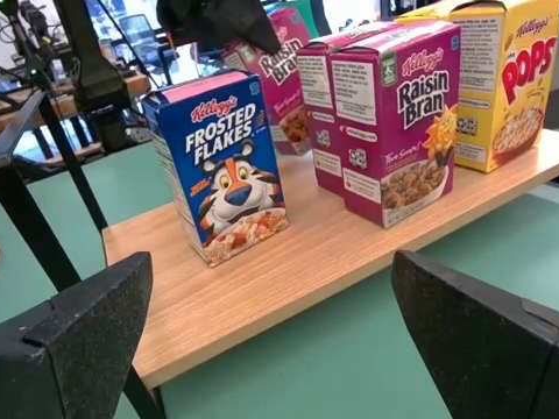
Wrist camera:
Q1. Relative to the pink Raisin Bran box at column 396, row 70, tell me if the yellow box at column 510, row 28 is right or left in the image. Format: JSON
A1. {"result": "right"}

Q2. Does the pink Raisin Bran box at column 396, row 70 come in narrower than 8 in? Format: JSON
A2. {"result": true}

